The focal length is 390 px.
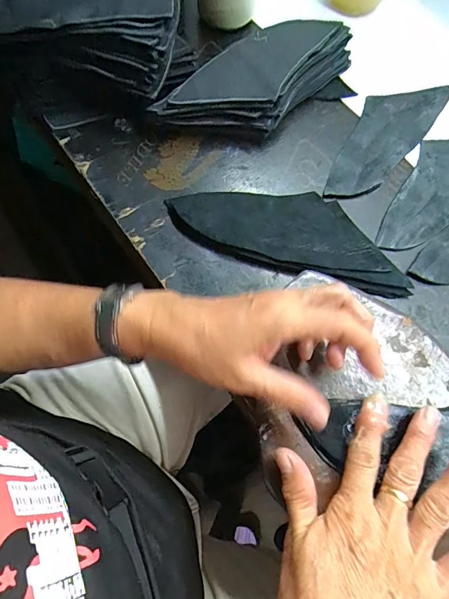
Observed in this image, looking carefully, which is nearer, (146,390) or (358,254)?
(358,254)

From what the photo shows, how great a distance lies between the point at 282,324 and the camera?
0.794 ft

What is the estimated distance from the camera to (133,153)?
37.8cm

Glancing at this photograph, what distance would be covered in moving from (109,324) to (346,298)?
0.164 meters

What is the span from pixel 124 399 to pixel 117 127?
27.1 centimetres

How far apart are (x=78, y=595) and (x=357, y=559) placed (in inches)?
5.98

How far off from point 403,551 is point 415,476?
43 mm

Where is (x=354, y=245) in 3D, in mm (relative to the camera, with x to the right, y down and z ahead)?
(114, -47, 341)

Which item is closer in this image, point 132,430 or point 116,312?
point 116,312

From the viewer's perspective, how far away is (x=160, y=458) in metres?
0.423

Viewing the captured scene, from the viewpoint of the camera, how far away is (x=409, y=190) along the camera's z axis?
37.3 centimetres

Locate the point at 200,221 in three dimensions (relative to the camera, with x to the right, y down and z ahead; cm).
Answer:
(-2.1, -6.9, 34.5)

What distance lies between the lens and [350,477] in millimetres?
255

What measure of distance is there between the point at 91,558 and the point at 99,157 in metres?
0.333

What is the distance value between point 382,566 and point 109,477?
196 millimetres

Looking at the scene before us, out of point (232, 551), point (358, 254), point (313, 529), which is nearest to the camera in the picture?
point (313, 529)

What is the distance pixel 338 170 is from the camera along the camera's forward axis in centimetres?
37.7

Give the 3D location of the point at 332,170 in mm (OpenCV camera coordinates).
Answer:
(105, -125, 376)

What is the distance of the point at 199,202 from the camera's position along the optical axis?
1.149ft

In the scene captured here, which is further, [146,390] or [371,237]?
[146,390]

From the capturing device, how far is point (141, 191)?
1.199 ft

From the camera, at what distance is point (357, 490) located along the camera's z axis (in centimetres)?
24.9

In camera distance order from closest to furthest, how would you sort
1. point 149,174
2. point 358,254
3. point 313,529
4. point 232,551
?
point 313,529 < point 358,254 < point 149,174 < point 232,551
